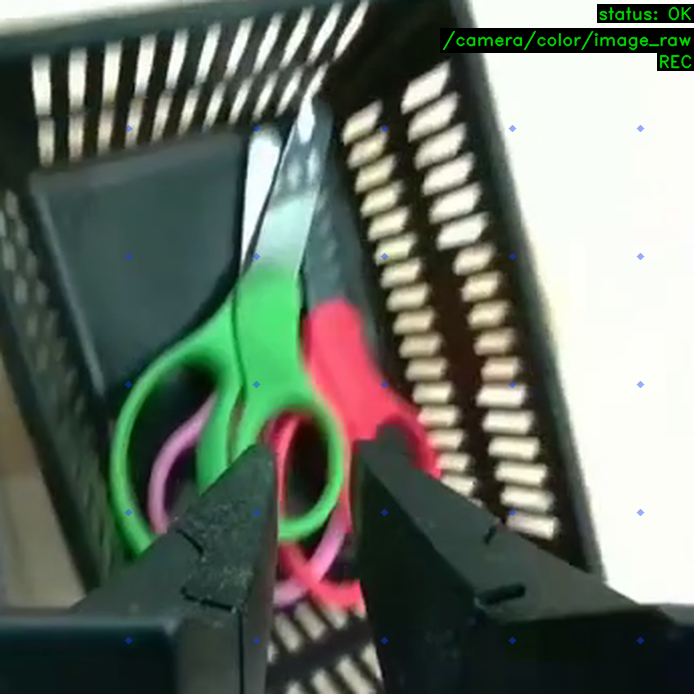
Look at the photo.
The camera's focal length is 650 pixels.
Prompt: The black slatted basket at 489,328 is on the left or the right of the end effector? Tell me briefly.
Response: Should be right.

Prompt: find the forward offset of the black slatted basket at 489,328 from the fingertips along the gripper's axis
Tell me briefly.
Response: That'd be 5.0 cm.

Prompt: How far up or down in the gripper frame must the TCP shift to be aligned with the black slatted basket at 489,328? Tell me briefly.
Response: You need 0.9 cm up.

